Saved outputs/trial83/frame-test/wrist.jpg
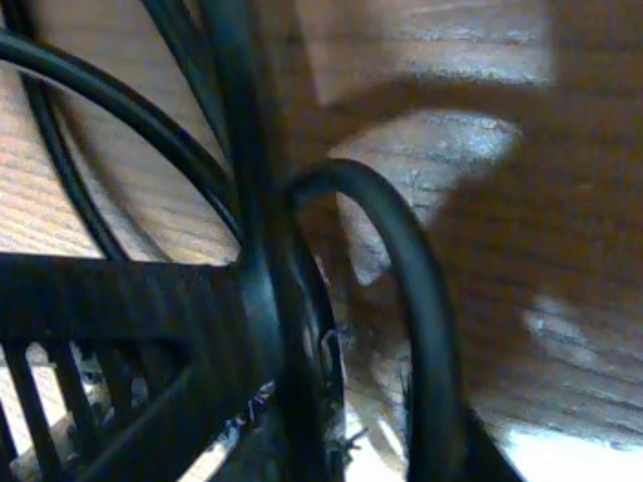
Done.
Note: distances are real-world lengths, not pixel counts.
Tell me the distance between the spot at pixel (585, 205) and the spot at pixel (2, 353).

7.0 centimetres

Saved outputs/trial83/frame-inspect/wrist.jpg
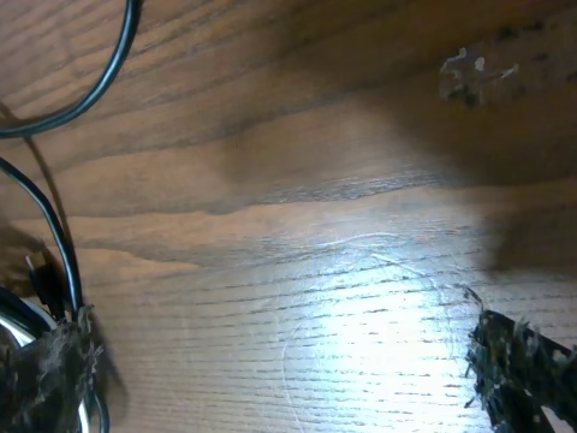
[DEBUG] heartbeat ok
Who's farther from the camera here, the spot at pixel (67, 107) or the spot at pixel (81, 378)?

The spot at pixel (67, 107)

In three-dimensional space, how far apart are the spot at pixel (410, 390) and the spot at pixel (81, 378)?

10.2 centimetres

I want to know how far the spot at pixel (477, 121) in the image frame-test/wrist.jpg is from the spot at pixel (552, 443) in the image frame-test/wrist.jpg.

5.0 centimetres

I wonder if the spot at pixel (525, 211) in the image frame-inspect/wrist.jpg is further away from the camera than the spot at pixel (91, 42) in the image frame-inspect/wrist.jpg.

Nope

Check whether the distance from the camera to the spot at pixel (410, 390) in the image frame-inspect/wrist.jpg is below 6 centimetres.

Nope

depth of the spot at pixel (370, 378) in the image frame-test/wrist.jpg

10.5 centimetres

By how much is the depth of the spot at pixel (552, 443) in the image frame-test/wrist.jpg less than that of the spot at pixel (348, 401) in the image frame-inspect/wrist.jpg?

5.4 centimetres

